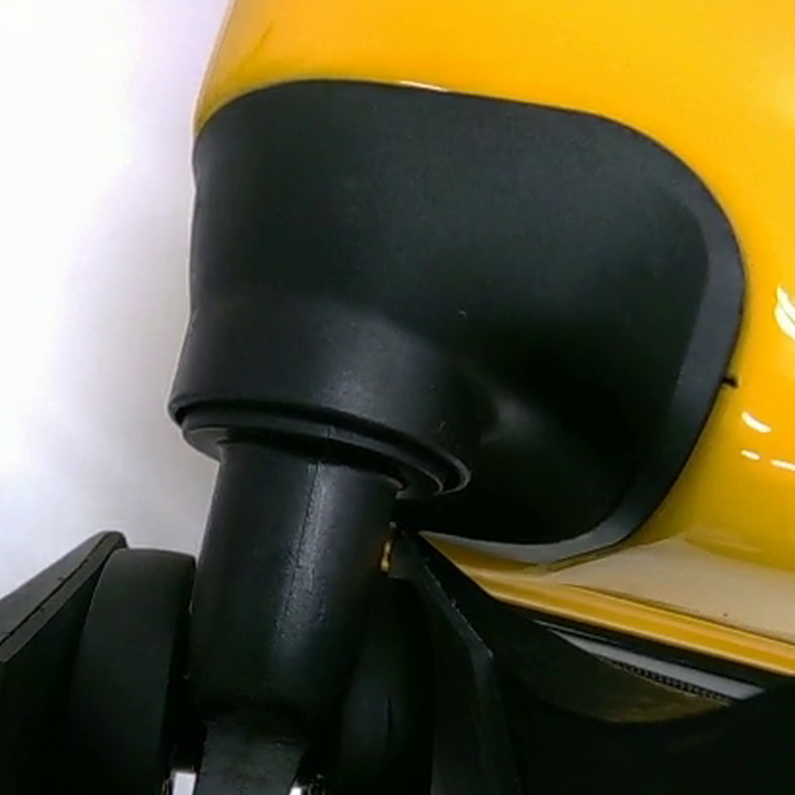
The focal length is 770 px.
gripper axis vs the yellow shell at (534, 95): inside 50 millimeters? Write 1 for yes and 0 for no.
0
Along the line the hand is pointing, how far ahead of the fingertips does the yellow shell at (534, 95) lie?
17 millimeters
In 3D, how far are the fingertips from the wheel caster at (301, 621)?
50 millimeters
